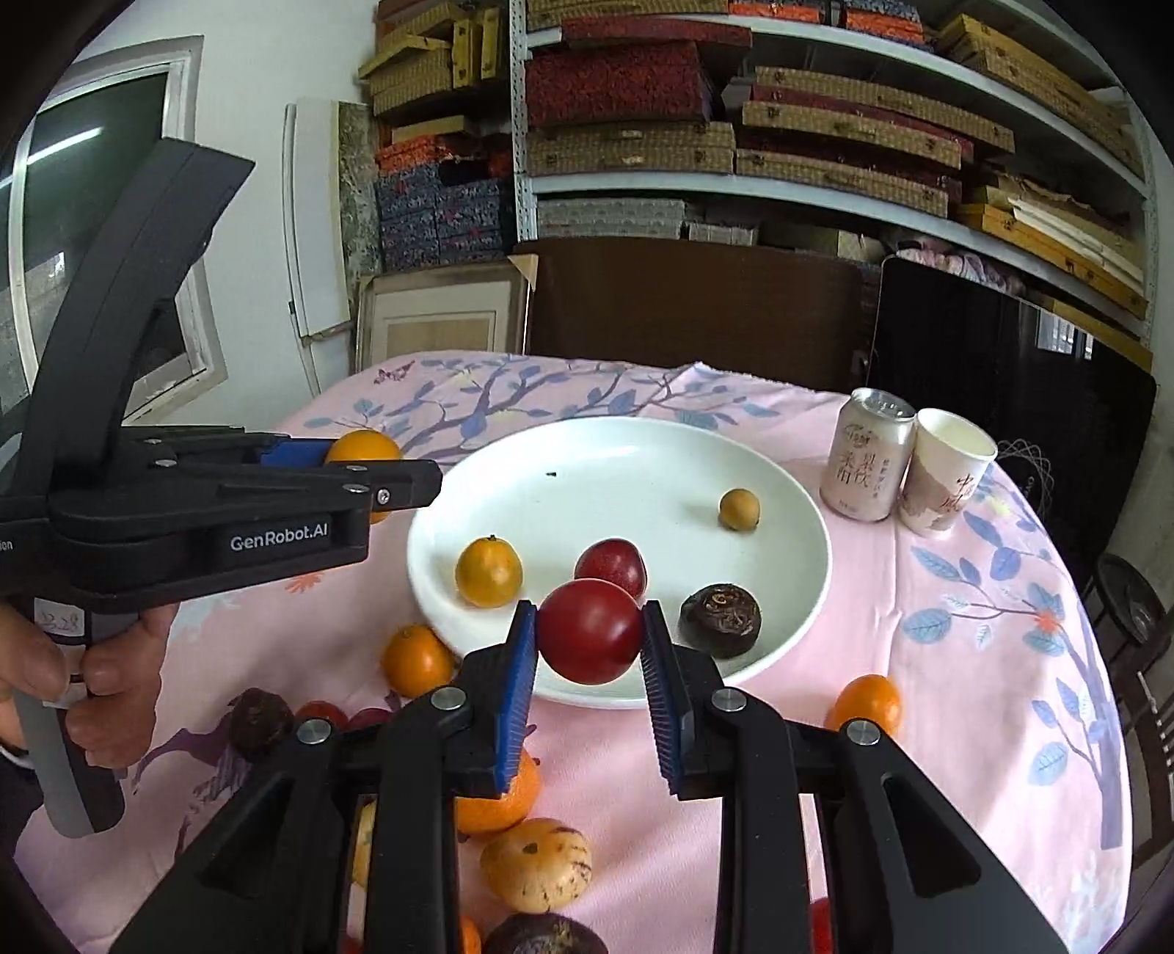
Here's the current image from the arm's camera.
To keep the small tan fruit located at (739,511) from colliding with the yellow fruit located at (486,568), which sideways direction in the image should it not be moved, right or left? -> Left
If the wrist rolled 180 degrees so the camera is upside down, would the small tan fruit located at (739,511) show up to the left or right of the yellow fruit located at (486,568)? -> Left
